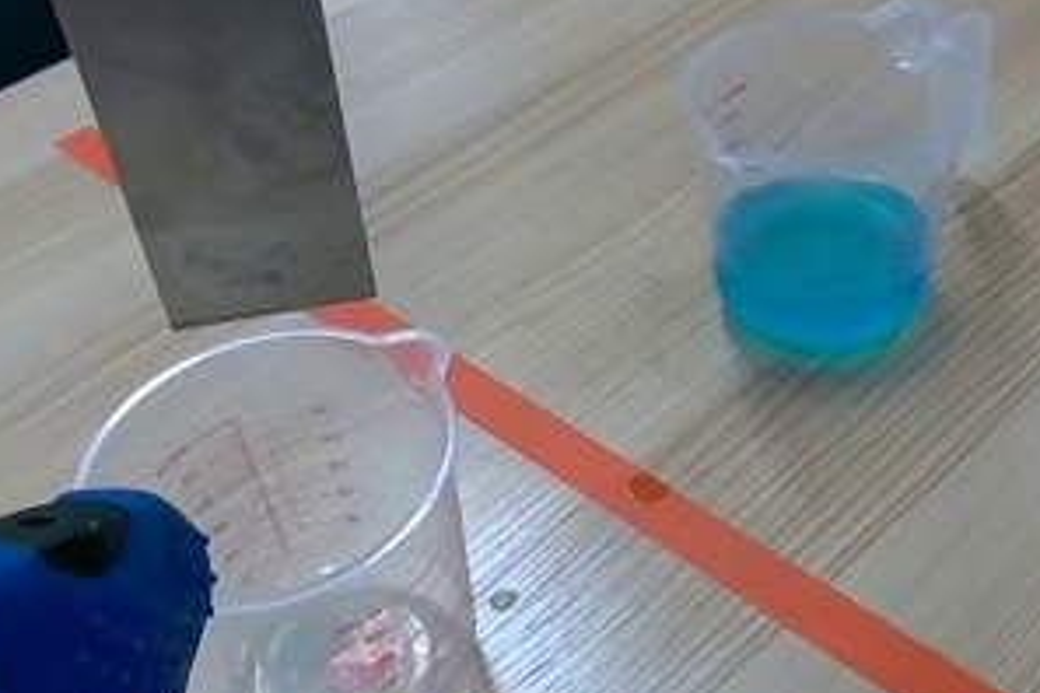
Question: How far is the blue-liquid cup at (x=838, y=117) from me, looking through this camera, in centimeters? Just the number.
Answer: 48.4

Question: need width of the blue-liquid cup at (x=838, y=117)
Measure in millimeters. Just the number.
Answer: 79

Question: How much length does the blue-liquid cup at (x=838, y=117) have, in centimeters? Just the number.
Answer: 11.3

